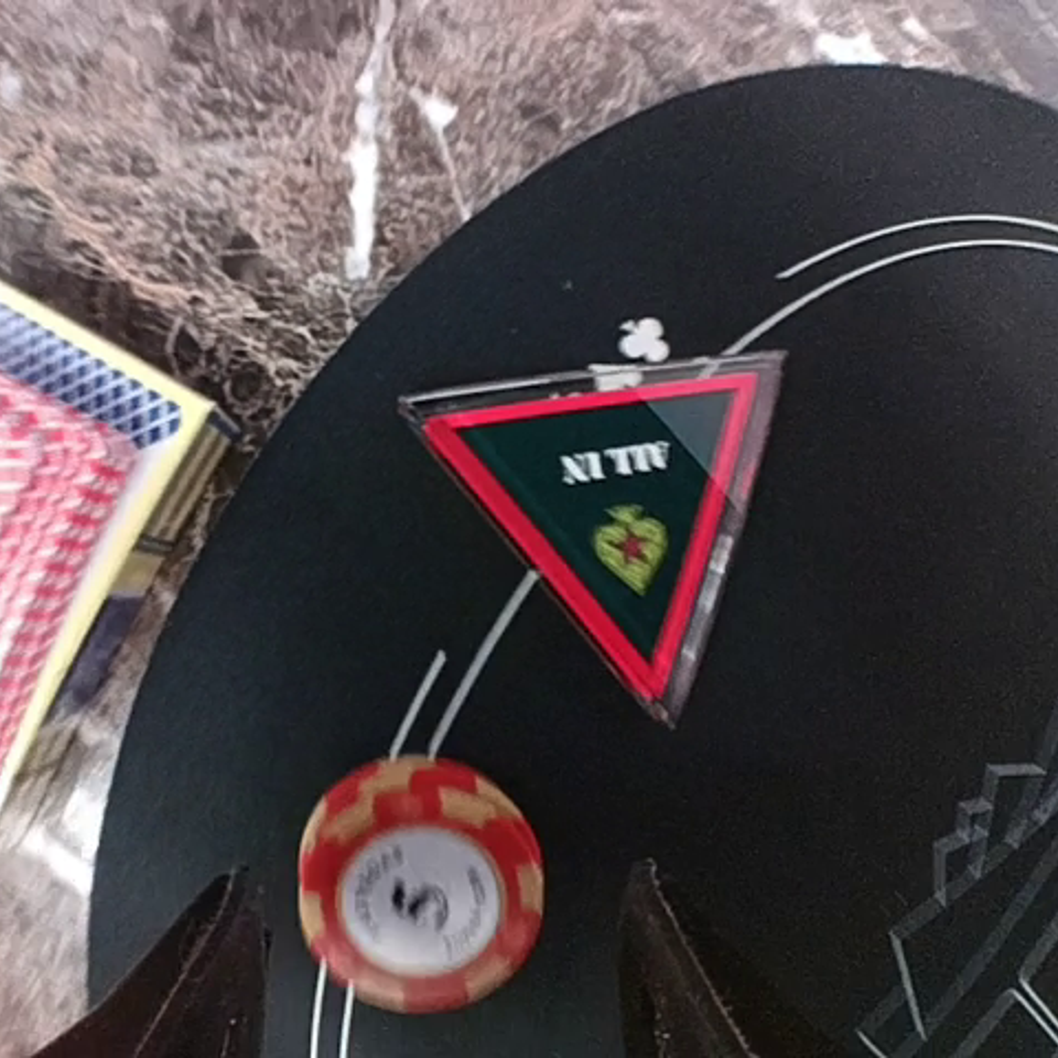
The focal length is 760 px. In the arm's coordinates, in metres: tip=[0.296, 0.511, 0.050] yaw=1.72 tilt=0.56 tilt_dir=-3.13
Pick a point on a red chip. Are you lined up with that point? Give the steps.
Red chip: at (419, 884)
Spot straight below the gripper: (433, 867)
Offset right in the picture ≈ -0.002 m
Offset up in the picture ≈ -0.004 m
Picture right, in the arm's axes = (cos(yaw), sin(yaw)) = (cos(1.72), sin(1.72)) = (-0.149, 0.989)
Picture up, in the arm's axes = (-sin(yaw), cos(yaw)) = (-0.989, -0.149)
Move = offset right × picture right + offset up × picture up = -0.002 × (-0.149, 0.989) + (-0.004) × (-0.989, -0.149) = (0.004, -0.001) m
Goal = tip + move = (0.296, 0.511) + (0.004, -0.001) = (0.300, 0.510) m
Length of the move = √(0.004² + (-0.001)²) = 0.004 m
Lined up (within 0.02 m)? 0.004 < 0.02, so yes
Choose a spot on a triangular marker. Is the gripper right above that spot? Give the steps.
Triangular marker: at (616, 519)
Spot straight below the gripper: (433, 867)
Offset right in the picture ≈ 0.032 m
Offset up in the picture ≈ 0.057 m
Picture right, in the arm's axes = (cos(yaw), sin(yaw)) = (cos(1.72), sin(1.72)) = (-0.149, 0.989)
Picture up, in the arm's axes = (-sin(yaw), cos(yaw)) = (-0.989, -0.149)
Move = offset right × picture right + offset up × picture up = 0.032 × (-0.149, 0.989) + 0.057 × (-0.989, -0.149) = (-0.061, 0.023) m
Goal = tip + move = (0.296, 0.511) + (-0.061, 0.023) = (0.235, 0.534) m
Length of the move = √((-0.061)² + 0.023²) = 0.065 m
Lined up (within 0.02 m)? 0.065 ≥ 0.02, so no
